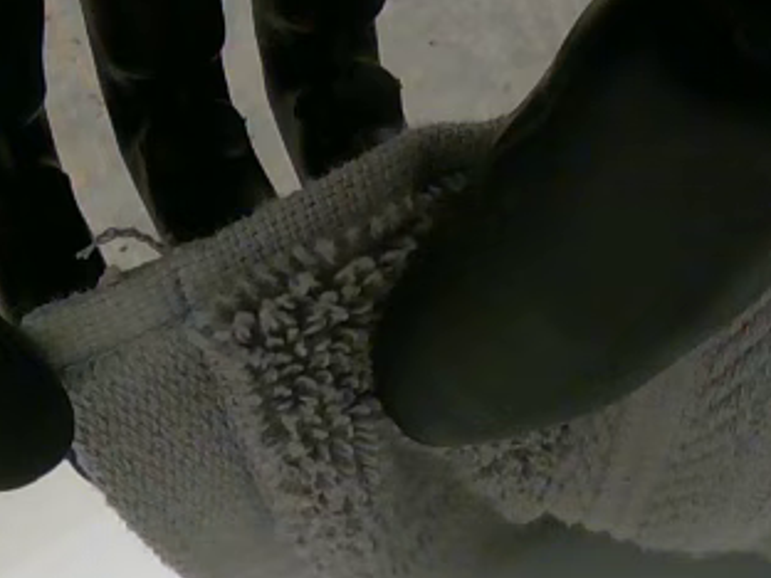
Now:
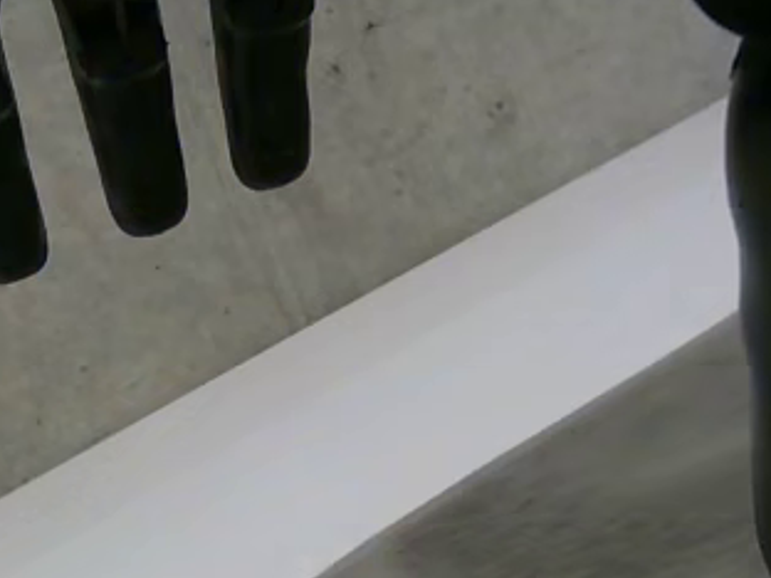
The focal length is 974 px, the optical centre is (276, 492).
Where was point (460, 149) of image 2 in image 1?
out of view
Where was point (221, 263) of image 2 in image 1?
[499, 32]
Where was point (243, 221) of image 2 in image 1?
out of view
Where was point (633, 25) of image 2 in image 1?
out of view
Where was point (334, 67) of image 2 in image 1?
out of view
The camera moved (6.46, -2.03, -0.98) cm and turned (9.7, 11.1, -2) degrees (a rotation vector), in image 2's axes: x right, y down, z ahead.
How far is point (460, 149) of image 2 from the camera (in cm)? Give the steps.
Match in image 1: out of view, so can't triangulate
Depth by eye ≈ 72.8 cm
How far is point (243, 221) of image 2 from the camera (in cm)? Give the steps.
Match in image 1: out of view, so can't triangulate
Depth by eye ≈ 68.4 cm
